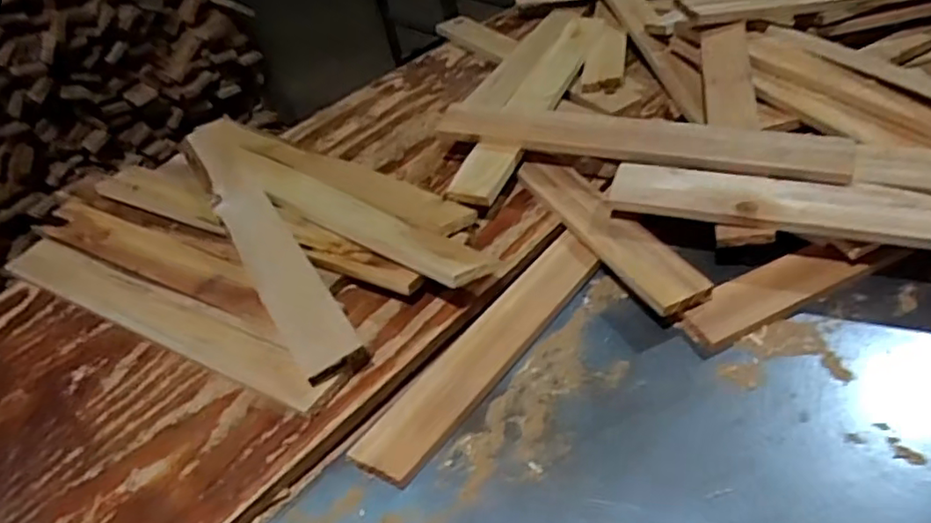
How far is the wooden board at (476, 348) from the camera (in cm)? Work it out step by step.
Edge pixels: (582, 245), (371, 472)
Real span: about 30.4 cm
Apparent span = sqrt((582 - 371)^2 + (472 - 245)^2) = 310 px
Focal length: about 630 px
Depth = focal length * real span / apparent span = 630 * 30.4 / 310 = 61.8 cm
